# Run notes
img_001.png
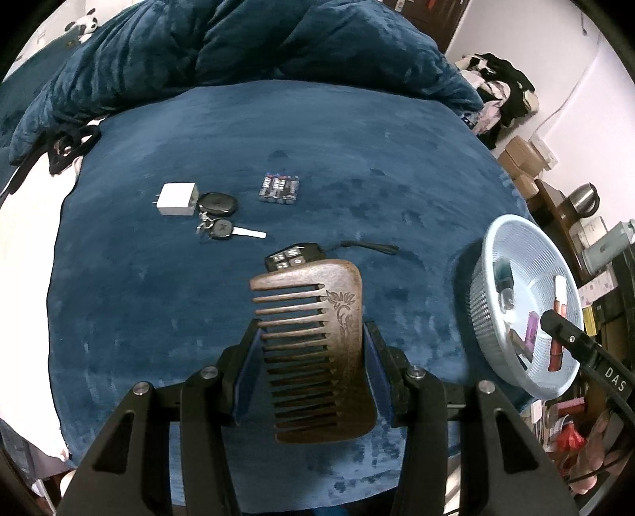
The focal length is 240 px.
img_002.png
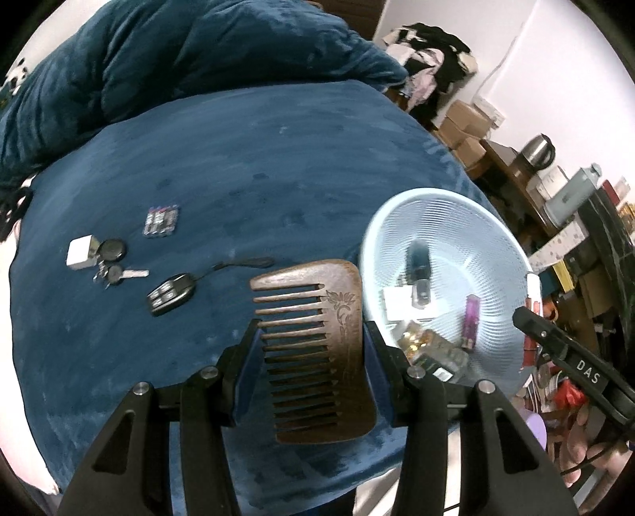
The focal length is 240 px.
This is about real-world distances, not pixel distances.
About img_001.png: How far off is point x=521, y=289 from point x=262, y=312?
Approximately 409 millimeters.

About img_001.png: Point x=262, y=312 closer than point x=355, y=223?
yes

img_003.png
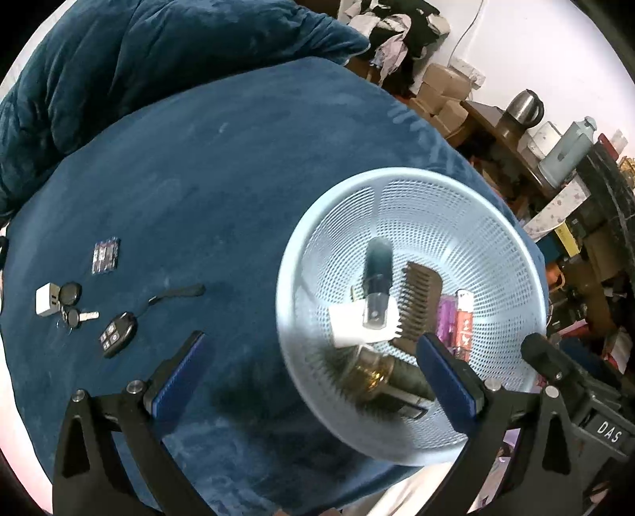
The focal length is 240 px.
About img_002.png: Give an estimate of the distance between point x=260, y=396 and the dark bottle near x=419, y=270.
Somewhere around 216 millimeters.

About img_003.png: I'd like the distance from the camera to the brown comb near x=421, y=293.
226 millimeters or so.

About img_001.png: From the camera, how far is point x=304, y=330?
Roughly 106 millimeters from the viewpoint.

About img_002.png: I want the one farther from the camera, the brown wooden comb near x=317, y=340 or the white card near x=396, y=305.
The white card lies farther out.

